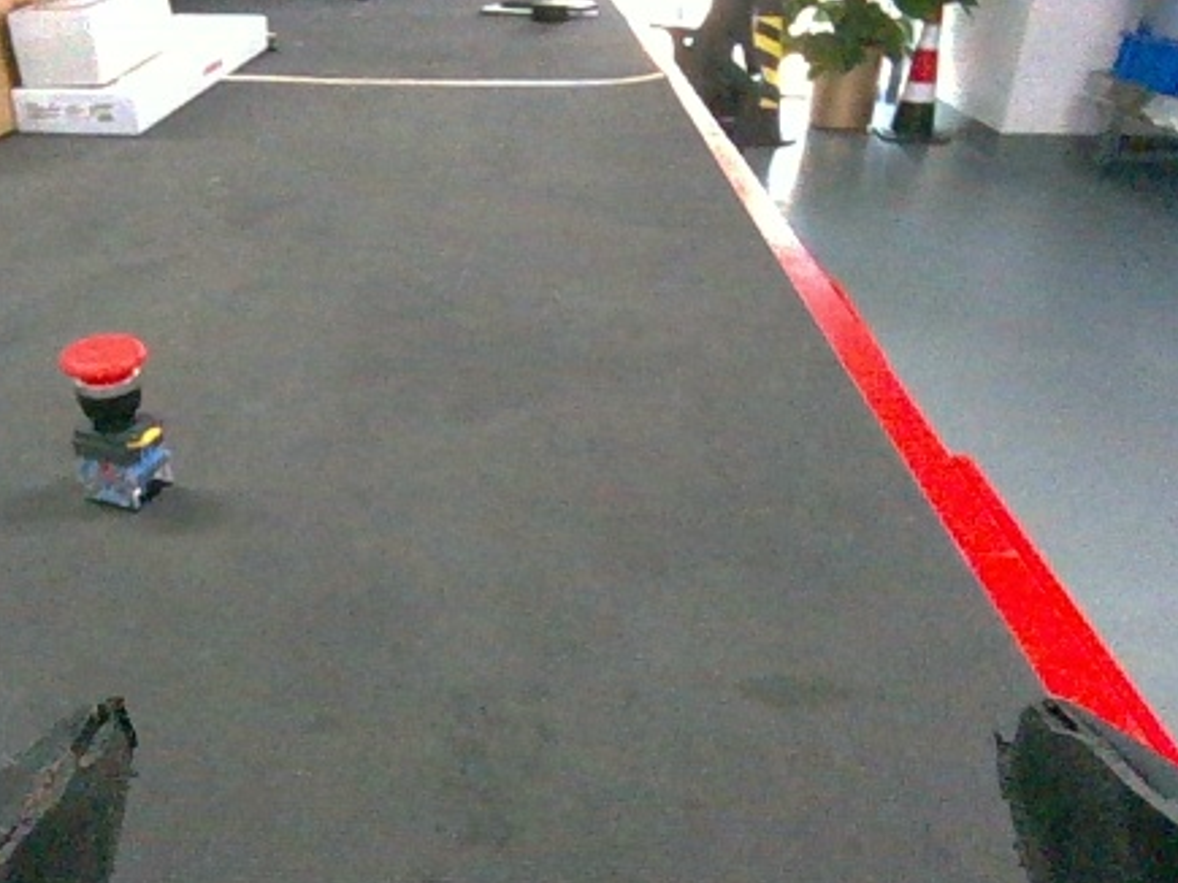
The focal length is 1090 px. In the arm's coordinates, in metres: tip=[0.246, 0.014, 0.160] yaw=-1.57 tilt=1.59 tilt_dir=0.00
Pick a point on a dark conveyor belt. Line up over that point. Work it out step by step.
Dark conveyor belt: pixel (556, 654)
Where the gripper would land: below the image
Error right in the image ≈ 0.026 m
Error up in the image ≈ 0.277 m
Image right, in the arm's axes = (cos(yaw), sin(yaw)) = (cos(-1.57), sin(-1.57)) = (0.001, -1.000)
Image up, in the arm's axes = (-sin(yaw), cos(yaw)) = (1.000, 0.001)
Move = error right · image right + error up · image up = 0.026 · (0.001, -1.000) + 0.277 · (1.000, 0.001) = (0.277, -0.026) m
Target = tip + move = (0.246, 0.014) + (0.277, -0.026) = (0.523, -0.012) m
Length of the move = √(0.277² + (-0.026)²) = 0.278 m
Lined up before moving (within 0.02 m)? 0.278 ≥ 0.02, so no
